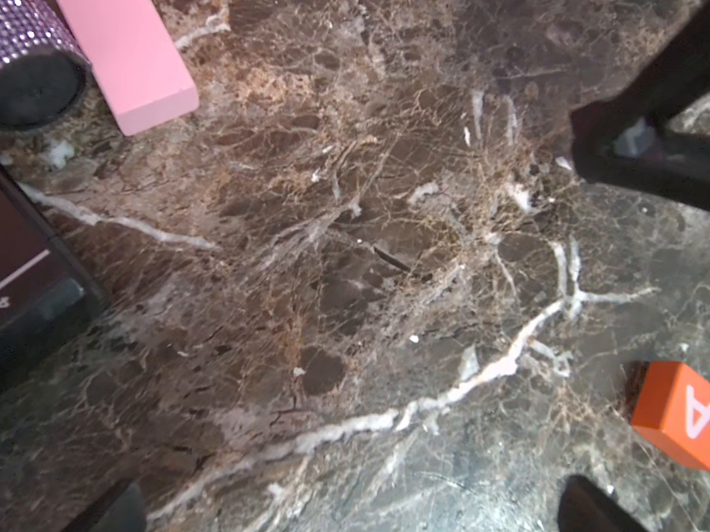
1. Looking at the image, does the pink block located at (143, 77) sit to the right of the end effector? Return a boolean.
False
2. Looking at the image, does the glittery purple cylinder located at (4, 53) sit to the right of the end effector? Return a boolean.
False
3. what's the forward distance to the glittery purple cylinder located at (4, 53) from the fingertips along the gripper's pointing direction
About 2.6 inches
